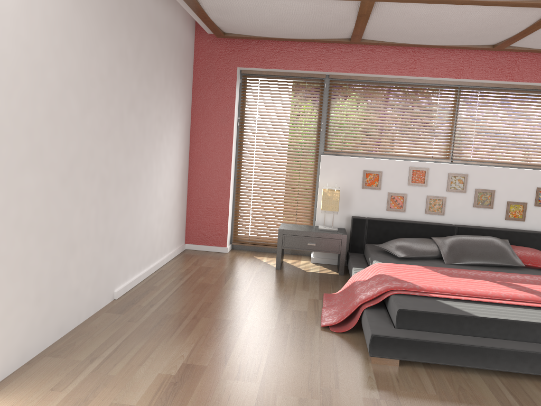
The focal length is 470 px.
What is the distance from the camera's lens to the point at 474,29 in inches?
153

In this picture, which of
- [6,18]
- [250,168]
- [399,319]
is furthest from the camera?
[250,168]

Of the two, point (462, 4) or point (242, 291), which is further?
point (242, 291)

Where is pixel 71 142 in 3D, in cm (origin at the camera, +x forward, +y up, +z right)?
(281, 36, -119)

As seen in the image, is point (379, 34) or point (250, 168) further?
point (250, 168)

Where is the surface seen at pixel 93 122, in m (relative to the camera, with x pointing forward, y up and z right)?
(3.06, 0.53, -1.16)

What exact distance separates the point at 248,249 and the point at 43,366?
3277mm

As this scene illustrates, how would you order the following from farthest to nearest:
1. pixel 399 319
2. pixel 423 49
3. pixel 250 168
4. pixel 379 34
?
1. pixel 250 168
2. pixel 423 49
3. pixel 379 34
4. pixel 399 319

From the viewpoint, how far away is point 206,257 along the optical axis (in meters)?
5.16

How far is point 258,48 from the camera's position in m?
5.15

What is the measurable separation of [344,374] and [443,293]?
3.27 feet

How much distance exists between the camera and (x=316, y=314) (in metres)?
3.59

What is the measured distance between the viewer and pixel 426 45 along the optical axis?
4683 millimetres

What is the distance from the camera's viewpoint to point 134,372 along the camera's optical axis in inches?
98.7

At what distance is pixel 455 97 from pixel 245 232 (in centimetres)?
281

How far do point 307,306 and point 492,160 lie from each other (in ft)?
9.56

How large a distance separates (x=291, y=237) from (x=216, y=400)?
2.63m

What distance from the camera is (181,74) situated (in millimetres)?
4839

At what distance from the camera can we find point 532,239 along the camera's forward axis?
15.7ft

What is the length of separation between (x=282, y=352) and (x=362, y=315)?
68 cm

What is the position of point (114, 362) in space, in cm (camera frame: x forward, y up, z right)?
(260, -89, -86)

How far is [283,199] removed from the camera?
216 inches

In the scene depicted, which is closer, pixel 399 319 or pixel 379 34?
pixel 399 319
